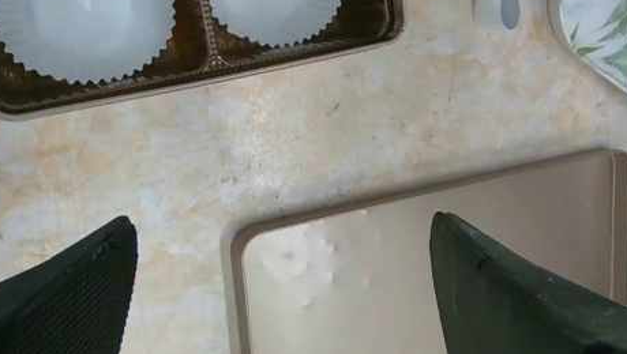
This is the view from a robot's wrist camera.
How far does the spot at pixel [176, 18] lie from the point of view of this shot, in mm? 272 mm.
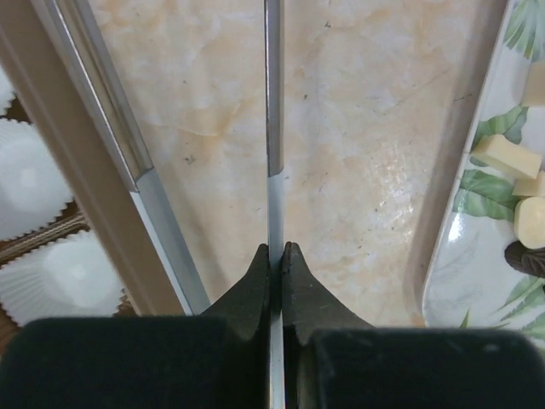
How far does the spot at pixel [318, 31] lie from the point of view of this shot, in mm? 235 mm.
